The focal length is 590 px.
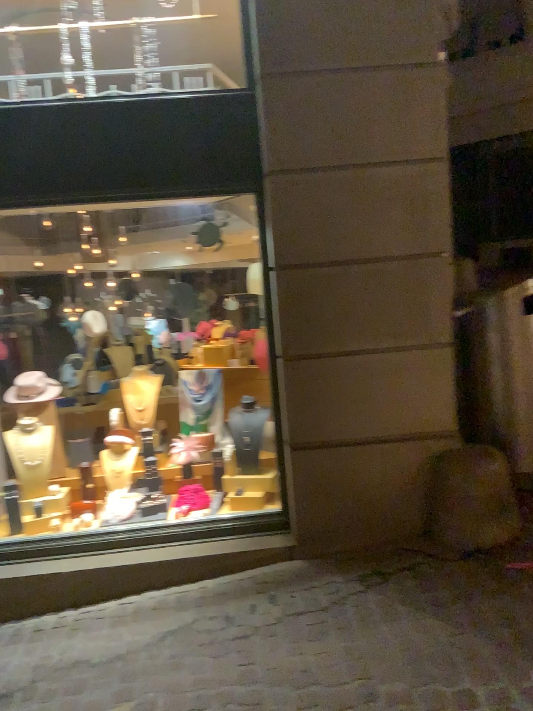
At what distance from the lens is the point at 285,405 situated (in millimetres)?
3131

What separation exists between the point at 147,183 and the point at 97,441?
1.84m

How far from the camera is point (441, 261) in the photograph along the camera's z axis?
307 cm

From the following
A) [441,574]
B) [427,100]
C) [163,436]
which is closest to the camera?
[441,574]

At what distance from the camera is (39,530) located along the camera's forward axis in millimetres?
3303

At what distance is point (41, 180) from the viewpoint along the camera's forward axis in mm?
3064

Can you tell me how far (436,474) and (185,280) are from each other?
1.71 m

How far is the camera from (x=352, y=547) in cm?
316

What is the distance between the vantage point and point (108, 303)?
4.16 meters

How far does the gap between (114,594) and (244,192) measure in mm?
2242

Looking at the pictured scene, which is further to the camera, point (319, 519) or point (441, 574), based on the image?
point (319, 519)

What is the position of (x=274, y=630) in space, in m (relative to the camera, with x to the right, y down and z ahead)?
(0.04, 1.23, 2.57)

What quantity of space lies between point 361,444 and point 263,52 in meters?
2.05

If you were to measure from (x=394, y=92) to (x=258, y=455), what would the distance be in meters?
2.22

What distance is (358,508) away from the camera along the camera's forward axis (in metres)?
3.17

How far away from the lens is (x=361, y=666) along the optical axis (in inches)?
88.7

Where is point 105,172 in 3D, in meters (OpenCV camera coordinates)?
(-0.83, -0.91, 3.08)

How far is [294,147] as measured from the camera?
298 centimetres

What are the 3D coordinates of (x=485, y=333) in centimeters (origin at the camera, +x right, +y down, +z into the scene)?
(125, -8, 336)

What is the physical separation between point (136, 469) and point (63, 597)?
855mm

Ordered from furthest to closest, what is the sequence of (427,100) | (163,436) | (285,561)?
(163,436), (285,561), (427,100)

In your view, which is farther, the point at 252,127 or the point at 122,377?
the point at 122,377

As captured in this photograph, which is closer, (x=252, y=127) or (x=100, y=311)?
(x=252, y=127)
